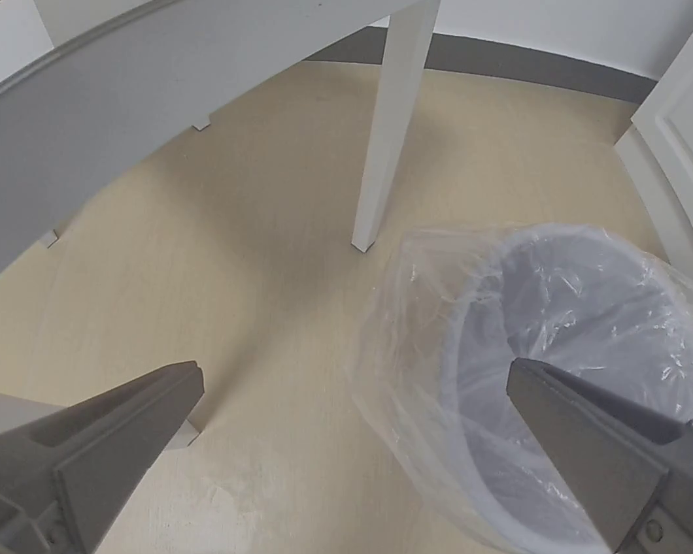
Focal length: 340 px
Between the point at (151,191) and the point at (309,97), the one closer to the camera is the point at (151,191).
The point at (345,256) lies at roughly 471 mm from the camera.
Going straight from the point at (511,183) to the point at (335,189) covers 316 mm.
From where the picture was taken, the point at (511,183) is about 547 mm away.
A string stretched from the point at (151,191) to the point at (235,177) would measure 140 mm.
